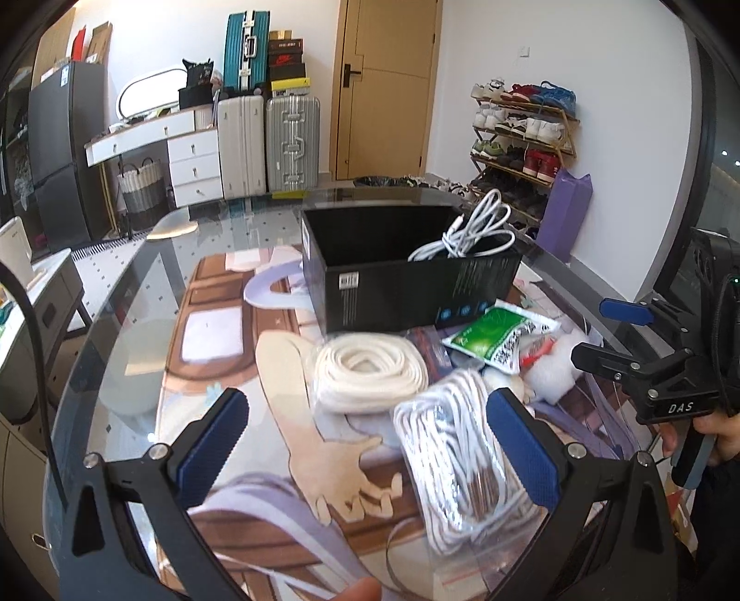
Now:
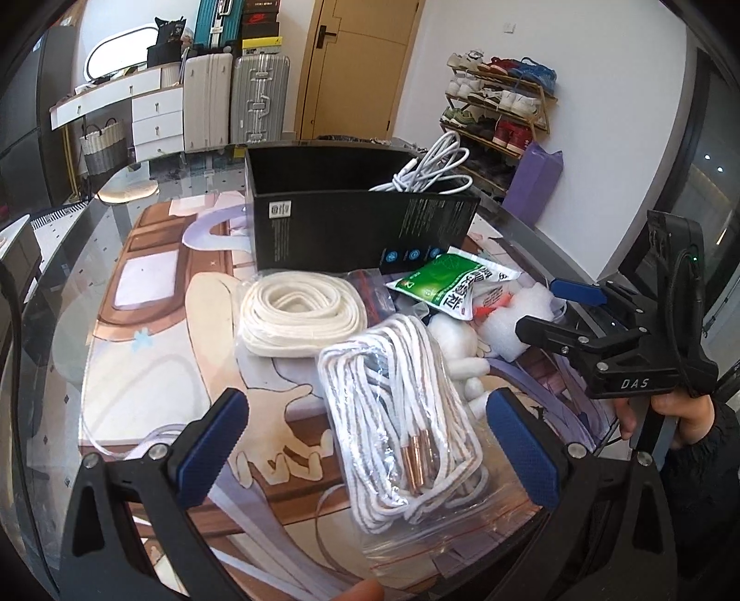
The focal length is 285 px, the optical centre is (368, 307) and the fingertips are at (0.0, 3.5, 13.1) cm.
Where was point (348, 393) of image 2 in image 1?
[421, 442]
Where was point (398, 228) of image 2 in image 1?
[452, 289]
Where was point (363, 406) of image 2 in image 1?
[435, 451]
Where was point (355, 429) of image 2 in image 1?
[429, 471]
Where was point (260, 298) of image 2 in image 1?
[333, 360]
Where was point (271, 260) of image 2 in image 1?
[340, 324]
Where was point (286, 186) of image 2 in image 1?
[348, 252]
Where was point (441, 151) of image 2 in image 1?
[486, 211]
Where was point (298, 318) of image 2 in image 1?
[369, 378]
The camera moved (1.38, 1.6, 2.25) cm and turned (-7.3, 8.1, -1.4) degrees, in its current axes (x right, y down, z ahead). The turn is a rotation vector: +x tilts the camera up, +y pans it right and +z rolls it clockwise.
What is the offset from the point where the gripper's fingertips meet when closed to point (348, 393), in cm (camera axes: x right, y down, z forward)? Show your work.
Match in image 1: (421, 442)
Lens distortion: too large to triangulate
Estimated depth ≈ 12.2 cm
Right of the camera = (x - centre x) * depth / focal length = (348 - 368) * 12.2 / 285 = -0.9 cm
Down from the camera = (y - centre y) * depth / focal length = (393 - 307) * 12.2 / 285 = 3.7 cm
From the fingertips = (right, down, depth) - fingertips = (-0.9, 3.7, 12.2) - (0.0, 3.5, 13.1) = (-0.9, 0.2, -0.9) cm
Between the fingers? yes
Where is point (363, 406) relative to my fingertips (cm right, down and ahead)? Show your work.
Match in image 1: (435, 451)
Lens distortion: too large to triangulate
Estimated depth ≈ 11.8 cm
Right of the camera ≈ -0.2 cm
Down from the camera ≈ 4.3 cm
From the fingertips = (right, down, depth) - fingertips = (-0.2, 4.3, 11.8) - (0.0, 3.5, 13.1) = (-0.2, 0.8, -1.3) cm
Between the fingers? yes
